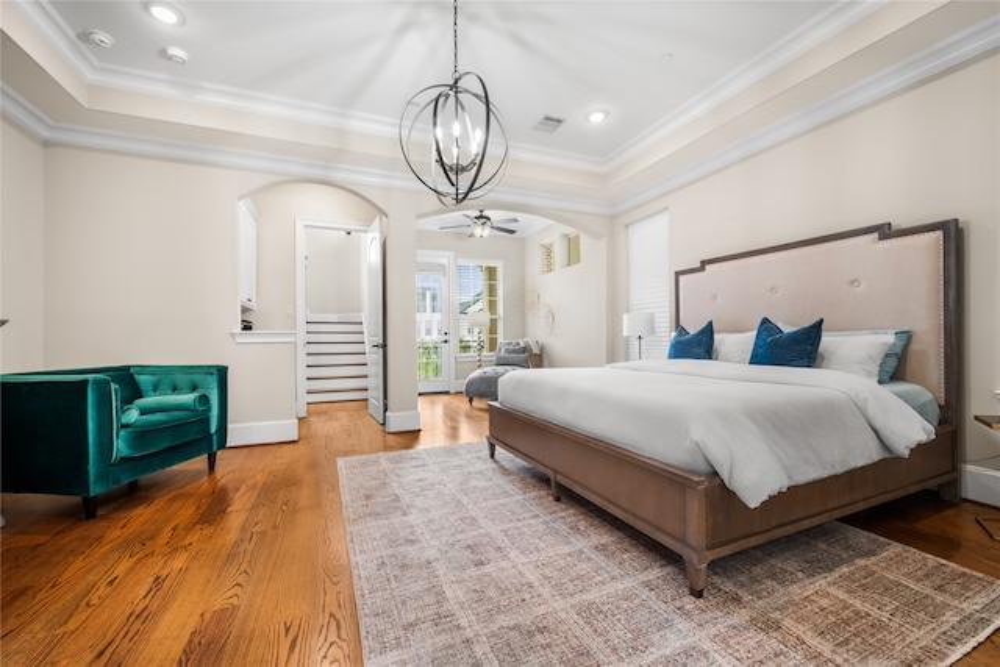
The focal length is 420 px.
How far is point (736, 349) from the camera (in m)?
3.283
